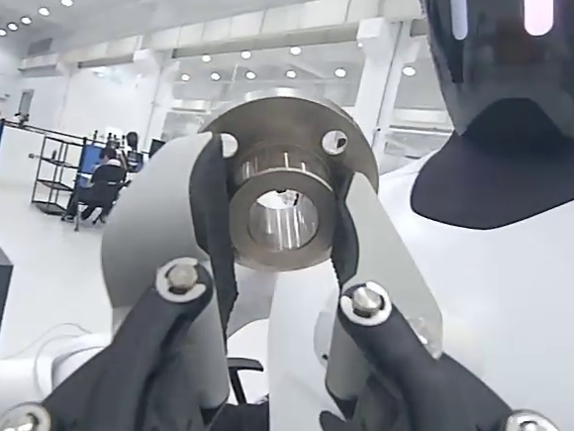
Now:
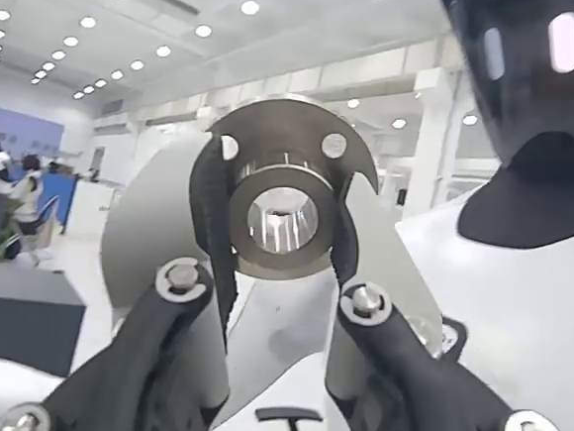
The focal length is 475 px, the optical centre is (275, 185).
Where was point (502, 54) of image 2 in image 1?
[466, 12]
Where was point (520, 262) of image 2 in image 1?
[480, 241]
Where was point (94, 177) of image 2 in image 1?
[22, 123]
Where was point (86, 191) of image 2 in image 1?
[13, 138]
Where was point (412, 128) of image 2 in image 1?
[353, 77]
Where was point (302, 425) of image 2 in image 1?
[243, 374]
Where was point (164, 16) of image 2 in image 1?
out of view
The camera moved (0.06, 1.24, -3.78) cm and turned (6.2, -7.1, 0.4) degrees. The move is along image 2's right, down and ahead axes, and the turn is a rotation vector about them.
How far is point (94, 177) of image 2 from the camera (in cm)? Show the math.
In image 1: (22, 123)
Lens distortion: small
Corrected for the turn = (22, 123) rotated by (-6.2, 7.1, -0.4) degrees = (95, 178)
Disparity in x = 95 - 94 = 1 px, too small to triangulate
Depth by eye ≈ 717.8 cm
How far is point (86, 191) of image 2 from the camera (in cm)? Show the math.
In image 1: (13, 138)
Lens distortion: small
Corrected for the turn = (13, 138) rotated by (-6.2, 7.1, -0.4) degrees = (86, 192)
Disparity in y = 192 - 191 = 1 px, too small to triangulate
Depth by eye ≈ 686.7 cm
